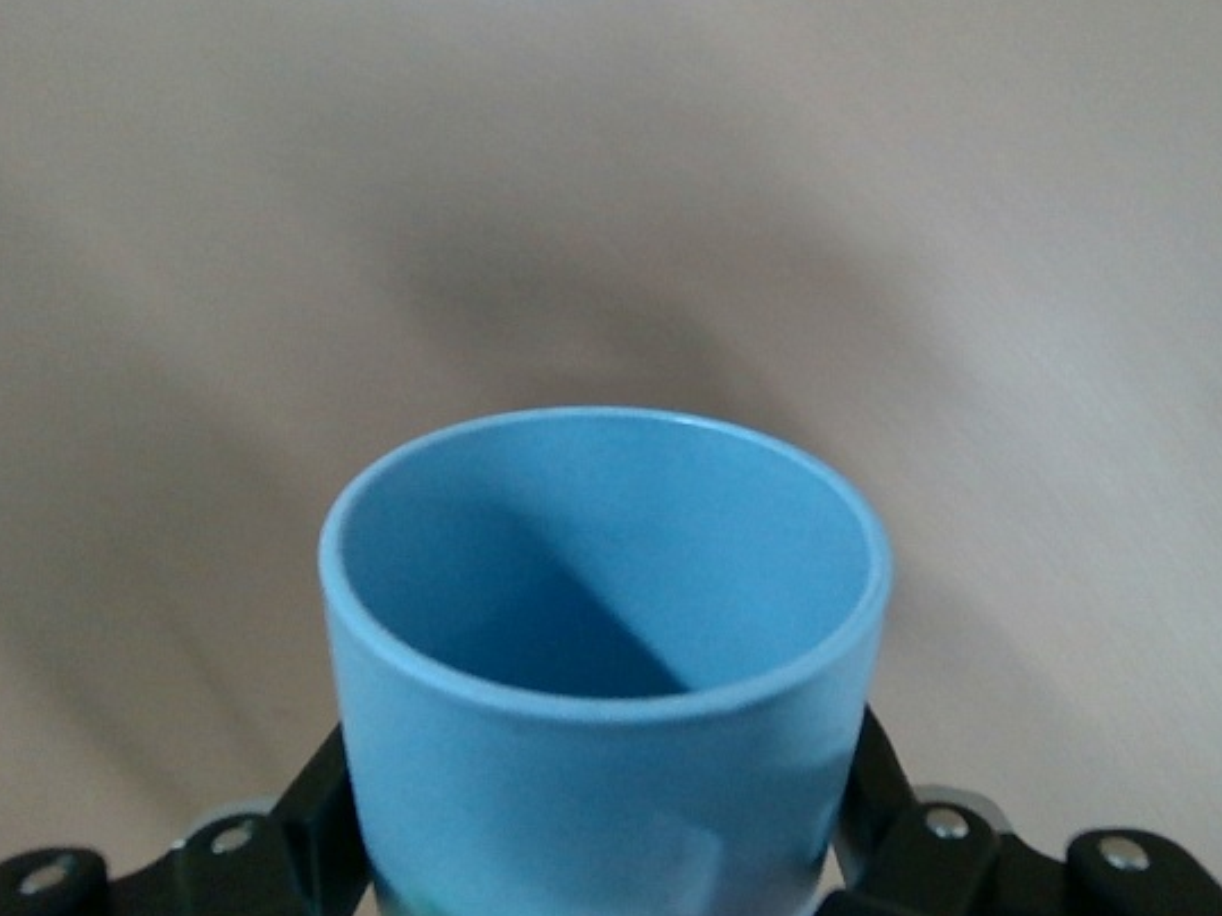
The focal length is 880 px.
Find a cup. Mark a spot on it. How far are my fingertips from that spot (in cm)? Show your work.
Where the fingertips would meet: pixel (612, 726), depth ≈ 16.4 cm
Cup: pixel (606, 613), depth ≈ 15.9 cm
Ahead = object depth - fingertip depth = 15.9 - 16.4 = -0.5 cm
Right of the fingertips ≈ -0.1 cm
Down from the fingertips ≈ -2.2 cm
Straight-line distance = sqrt(ahead^2 + right^2 + down^2) = sqrt((-0.5)^2 + (-0.1)^2 + (-2.2)^2) = 2.3 cm
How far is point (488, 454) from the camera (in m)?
0.146
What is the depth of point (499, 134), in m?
0.222
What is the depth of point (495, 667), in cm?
15.5
